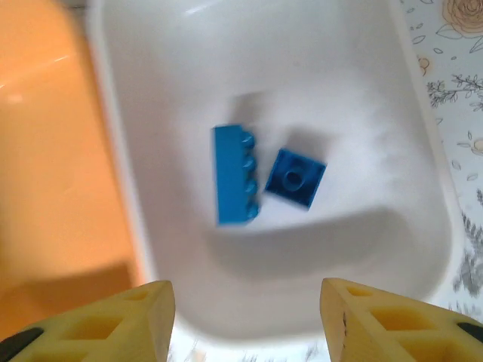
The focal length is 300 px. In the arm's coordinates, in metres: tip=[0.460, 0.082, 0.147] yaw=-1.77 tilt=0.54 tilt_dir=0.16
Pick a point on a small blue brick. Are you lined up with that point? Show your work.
Small blue brick: pixel (296, 176)
Spot straight below the gripper: (280, 241)
Gap right in the picture ≈ 0.012 m
Gap up in the picture ≈ 0.044 m
Picture right, in the arm's axes = (cos(yaw), sin(yaw)) = (cos(-1.77), sin(-1.77)) = (-0.198, -0.980)
Picture up, in the arm's axes = (-sin(yaw), cos(yaw)) = (0.980, -0.198)
Move = gap right × picture right + gap up × picture up = 0.012 × (-0.198, -0.980) + 0.044 × (0.980, -0.198) = (0.041, -0.020) m
Goal = tip + move = (0.460, 0.082) + (0.041, -0.020) = (0.501, 0.062) m
Length of the move = √(0.041² + (-0.020)²) = 0.046 m
Lined up (within 0.02 m)? 0.046 ≥ 0.02, so no
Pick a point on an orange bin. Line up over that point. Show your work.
Orange bin: pixel (68, 258)
Spot straight below the gripper: (280, 241)
Gap right in the picture ≈ -0.177 m
Gap up in the picture ≈ -0.016 m
Picture right, in the arm's axes = (cos(yaw), sin(yaw)) = (cos(-1.77), sin(-1.77)) = (-0.198, -0.980)
Picture up, in the arm's axes = (-sin(yaw), cos(yaw)) = (0.980, -0.198)
Move = gap right × picture right + gap up × picture up = -0.177 × (-0.198, -0.980) + (-0.016) × (0.980, -0.198) = (0.019, 0.177) m
Goal = tip + move = (0.460, 0.082) + (0.019, 0.177) = (0.479, 0.259) m
Length of the move = √(0.019² + 0.177²) = 0.178 m
Lined up to begin with (within 0.02 m)? 0.178 ≥ 0.02, so no
